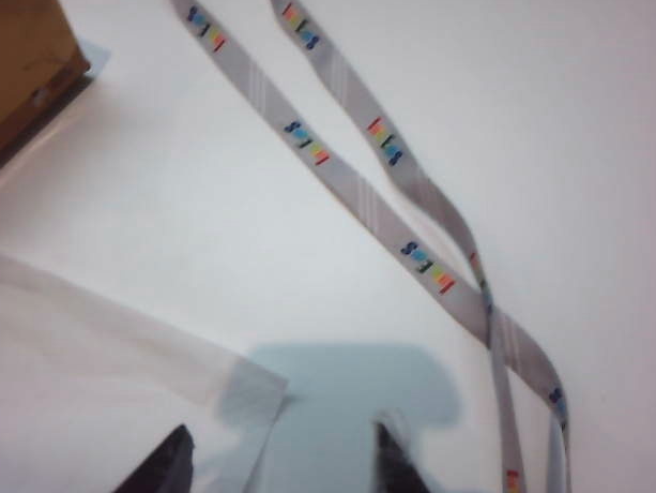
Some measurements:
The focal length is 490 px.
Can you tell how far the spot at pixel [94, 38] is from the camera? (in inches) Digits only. 9.4
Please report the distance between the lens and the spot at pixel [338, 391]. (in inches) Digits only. 7.1
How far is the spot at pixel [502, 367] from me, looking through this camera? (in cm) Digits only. 18.9
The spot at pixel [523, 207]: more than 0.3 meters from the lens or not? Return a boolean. False
